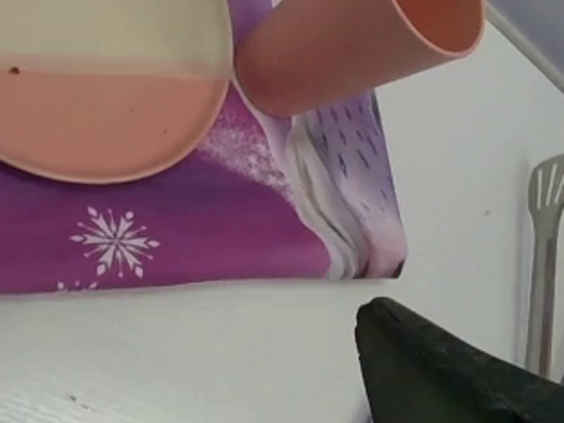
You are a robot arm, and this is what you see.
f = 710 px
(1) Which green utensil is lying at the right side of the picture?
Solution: The slotted utensil at the right is grey, not green.
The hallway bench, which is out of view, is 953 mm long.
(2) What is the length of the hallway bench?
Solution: 953 mm
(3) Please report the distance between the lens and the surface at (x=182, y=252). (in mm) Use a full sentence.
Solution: The z-distance from the camera to the surface at (x=182, y=252) is 363 millimetres.
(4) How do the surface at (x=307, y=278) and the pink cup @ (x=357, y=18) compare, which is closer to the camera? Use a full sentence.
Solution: Between the surface at (x=307, y=278) and the pink cup @ (x=357, y=18), the one more in the foreground is the pink cup @ (x=357, y=18).
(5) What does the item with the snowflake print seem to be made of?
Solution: It seems to be made of fabric.
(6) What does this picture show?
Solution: A plate and a cup lying on its side rest on a purple snowflake-patterned cloth on a white surface, with a slotted utensil to the right and a dark gripper part at the bottom.
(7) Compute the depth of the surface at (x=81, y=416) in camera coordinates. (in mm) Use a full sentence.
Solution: The camera sees the surface at (x=81, y=416) at a depth of 322 millimetres.
